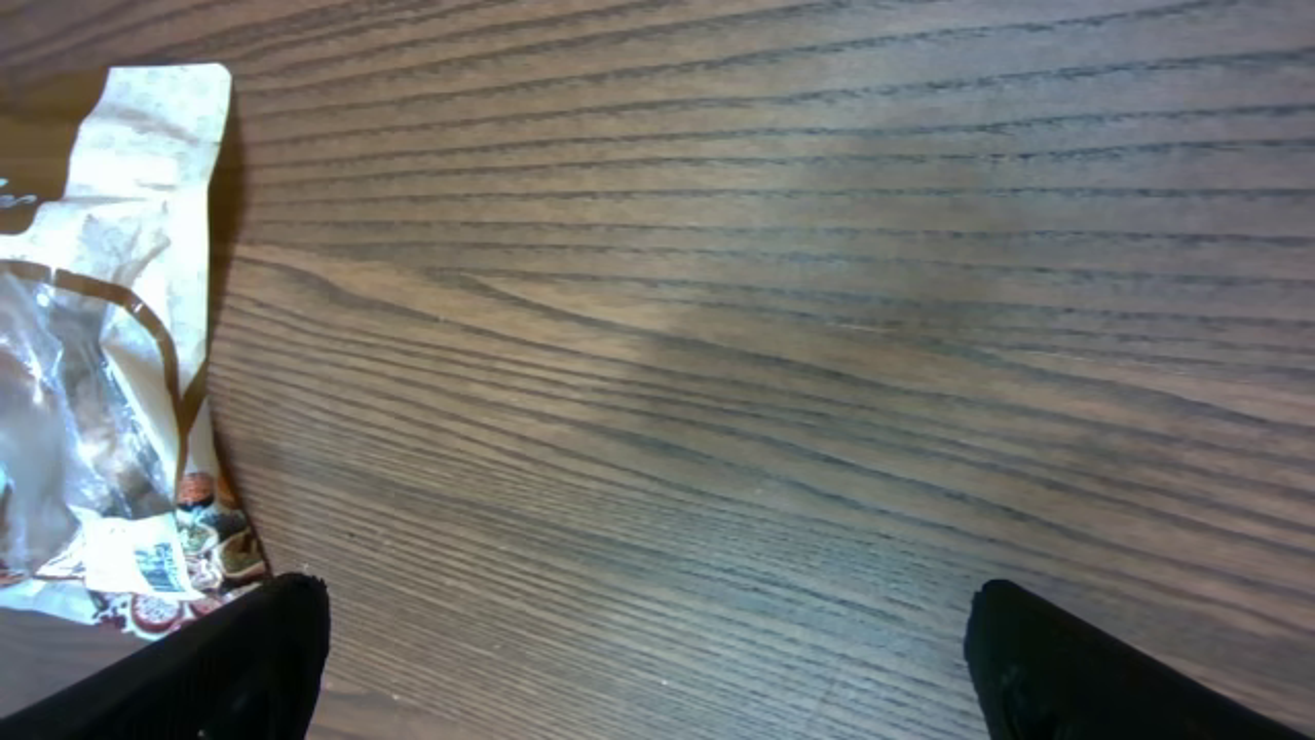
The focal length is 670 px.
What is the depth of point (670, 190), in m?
0.171
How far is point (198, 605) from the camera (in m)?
0.250
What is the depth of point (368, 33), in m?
0.192
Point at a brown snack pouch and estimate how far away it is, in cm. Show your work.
Pixel: (130, 547)
Edges: (132, 68), (132, 632)
Apparent size = 632 − 68 = 564 px
True size ≈ 20.9 cm
Distance = focal length × true size / apparent size = 670 × 20.9 / 564 = 24.8 cm
